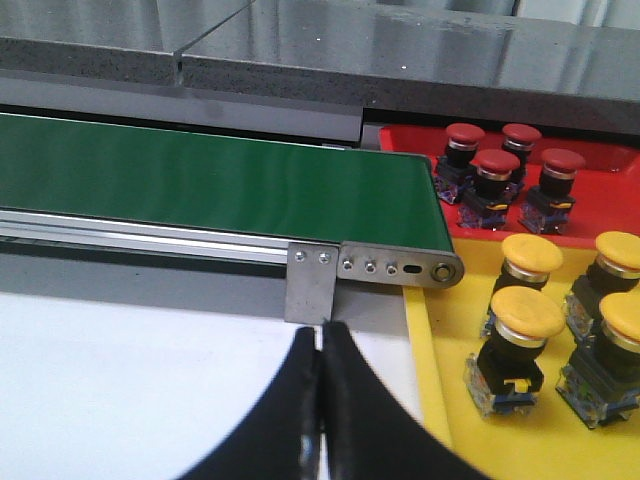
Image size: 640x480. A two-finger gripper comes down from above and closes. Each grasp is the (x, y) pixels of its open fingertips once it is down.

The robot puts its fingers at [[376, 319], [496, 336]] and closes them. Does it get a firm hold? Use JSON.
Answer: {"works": false, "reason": "finger_hits_object"}

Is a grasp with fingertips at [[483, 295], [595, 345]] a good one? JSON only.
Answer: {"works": false, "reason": "slips"}

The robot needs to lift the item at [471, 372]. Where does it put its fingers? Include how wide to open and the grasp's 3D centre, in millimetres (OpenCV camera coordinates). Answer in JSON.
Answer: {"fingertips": [[461, 325], [570, 372]], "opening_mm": 60, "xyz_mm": [111, 68, 280]}

